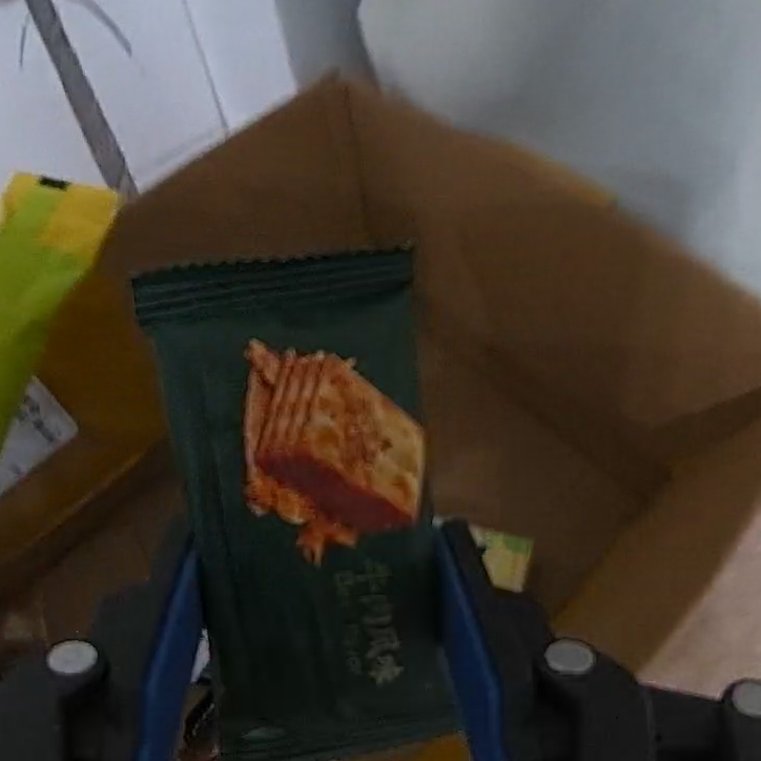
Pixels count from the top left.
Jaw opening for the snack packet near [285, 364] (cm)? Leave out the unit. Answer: 3.9
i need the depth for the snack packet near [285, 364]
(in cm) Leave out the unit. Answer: 10.5
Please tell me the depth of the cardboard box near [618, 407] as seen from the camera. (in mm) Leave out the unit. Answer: 257
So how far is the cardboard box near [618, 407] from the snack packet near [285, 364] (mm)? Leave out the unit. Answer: 202
